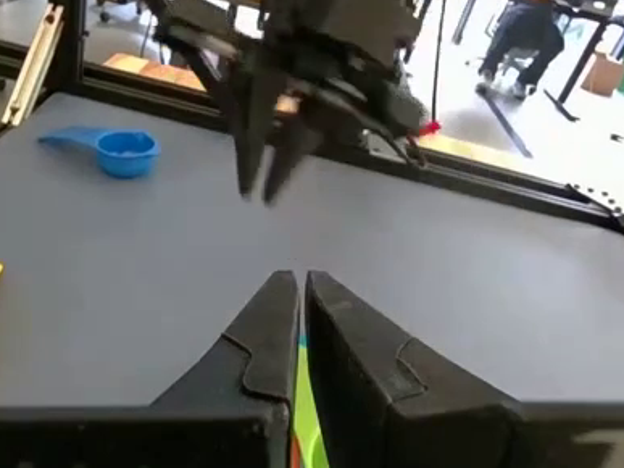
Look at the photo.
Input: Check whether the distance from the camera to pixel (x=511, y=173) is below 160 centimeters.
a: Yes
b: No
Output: a
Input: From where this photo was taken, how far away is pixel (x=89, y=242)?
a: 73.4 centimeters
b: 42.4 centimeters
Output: b
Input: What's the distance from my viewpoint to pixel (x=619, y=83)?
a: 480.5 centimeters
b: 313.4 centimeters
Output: a
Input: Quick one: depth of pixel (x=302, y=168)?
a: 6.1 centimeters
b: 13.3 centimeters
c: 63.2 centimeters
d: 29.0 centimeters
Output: c
